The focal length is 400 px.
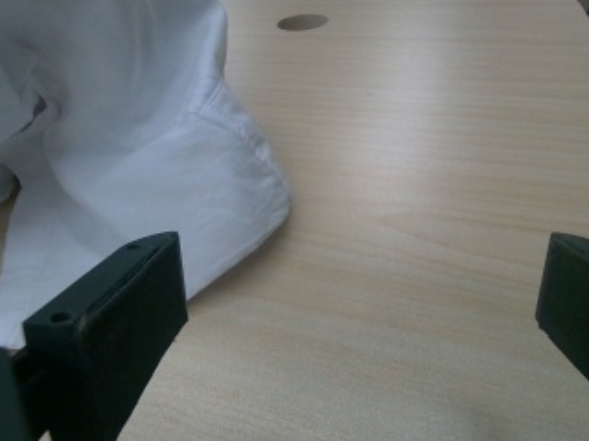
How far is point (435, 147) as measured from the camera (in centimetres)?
20.9

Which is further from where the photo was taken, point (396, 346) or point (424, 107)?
point (424, 107)

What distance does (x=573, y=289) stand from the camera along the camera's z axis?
7.8 centimetres

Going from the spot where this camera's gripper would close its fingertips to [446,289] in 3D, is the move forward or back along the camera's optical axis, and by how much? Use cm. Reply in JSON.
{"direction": "forward", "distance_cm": 3.3}

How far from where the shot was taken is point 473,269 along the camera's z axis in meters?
0.149

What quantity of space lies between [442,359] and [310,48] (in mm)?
281

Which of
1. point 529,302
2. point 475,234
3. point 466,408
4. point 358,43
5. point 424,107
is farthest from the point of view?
point 358,43

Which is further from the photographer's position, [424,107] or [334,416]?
[424,107]

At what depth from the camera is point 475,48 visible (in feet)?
0.969

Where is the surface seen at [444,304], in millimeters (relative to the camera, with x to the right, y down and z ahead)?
(54, 30, 140)

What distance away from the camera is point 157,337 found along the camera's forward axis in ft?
0.268

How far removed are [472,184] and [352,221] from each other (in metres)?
0.061

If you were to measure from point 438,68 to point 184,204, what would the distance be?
210mm

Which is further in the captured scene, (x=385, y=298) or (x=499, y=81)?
(x=499, y=81)

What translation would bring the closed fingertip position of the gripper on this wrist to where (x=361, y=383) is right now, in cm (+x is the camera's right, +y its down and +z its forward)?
(0.4, 4.4, 1.2)

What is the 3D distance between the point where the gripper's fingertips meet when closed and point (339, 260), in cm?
5.1

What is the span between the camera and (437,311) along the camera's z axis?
0.454 ft

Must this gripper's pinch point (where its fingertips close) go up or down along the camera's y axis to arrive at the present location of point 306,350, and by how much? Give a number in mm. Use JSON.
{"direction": "down", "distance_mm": 37}

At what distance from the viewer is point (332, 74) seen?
0.289 metres

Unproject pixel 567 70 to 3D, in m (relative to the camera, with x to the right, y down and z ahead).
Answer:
(0.184, -0.101, 0.255)

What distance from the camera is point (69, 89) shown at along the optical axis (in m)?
0.189

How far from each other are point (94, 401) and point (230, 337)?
0.265ft

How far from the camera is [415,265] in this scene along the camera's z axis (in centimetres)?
15.4

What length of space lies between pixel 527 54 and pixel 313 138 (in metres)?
0.183

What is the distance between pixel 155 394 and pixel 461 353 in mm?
99

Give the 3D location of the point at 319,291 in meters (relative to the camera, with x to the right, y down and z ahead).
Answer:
(0.010, 0.027, 0.152)

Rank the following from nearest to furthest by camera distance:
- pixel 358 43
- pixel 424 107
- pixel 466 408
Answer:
1. pixel 466 408
2. pixel 424 107
3. pixel 358 43
